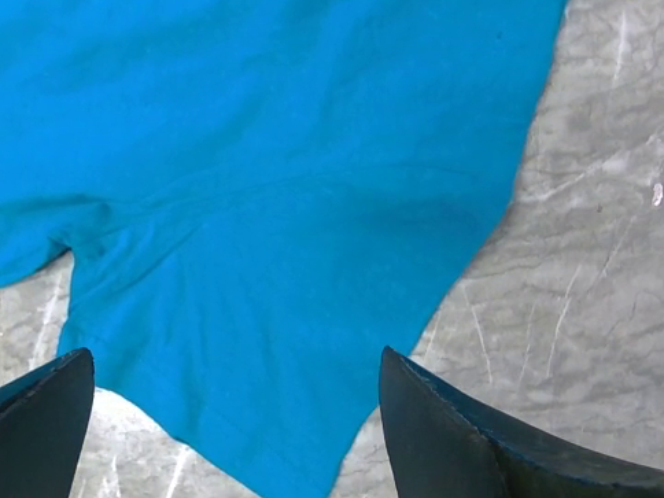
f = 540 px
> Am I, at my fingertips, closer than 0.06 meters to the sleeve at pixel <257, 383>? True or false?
False.
